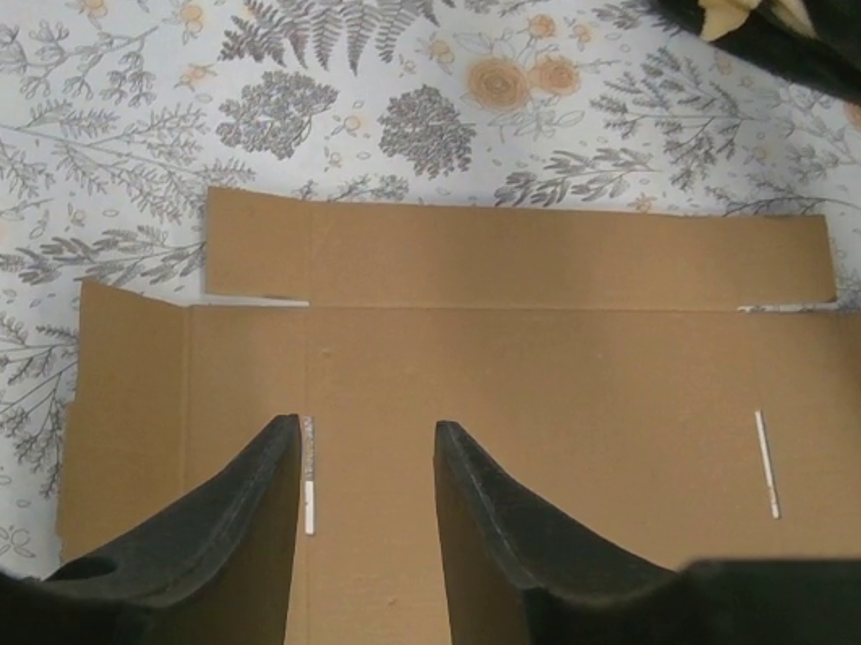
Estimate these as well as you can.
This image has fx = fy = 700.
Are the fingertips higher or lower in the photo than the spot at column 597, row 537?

higher

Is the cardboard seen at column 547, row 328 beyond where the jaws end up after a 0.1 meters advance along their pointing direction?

yes

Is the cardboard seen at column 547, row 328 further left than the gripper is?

no

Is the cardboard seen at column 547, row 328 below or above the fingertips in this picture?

above

